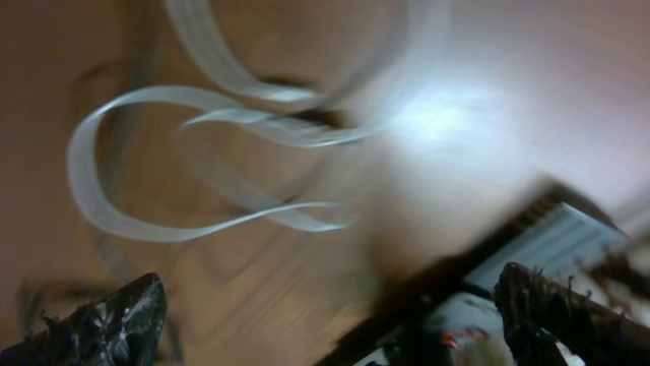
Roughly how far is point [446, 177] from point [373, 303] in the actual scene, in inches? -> around 6.6 in
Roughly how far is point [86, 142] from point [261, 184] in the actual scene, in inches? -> around 4.5 in
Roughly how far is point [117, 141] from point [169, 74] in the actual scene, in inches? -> around 2.5 in
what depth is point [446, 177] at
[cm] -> around 22.9 cm
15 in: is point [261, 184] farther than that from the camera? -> nope
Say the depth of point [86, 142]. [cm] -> around 21.2 cm
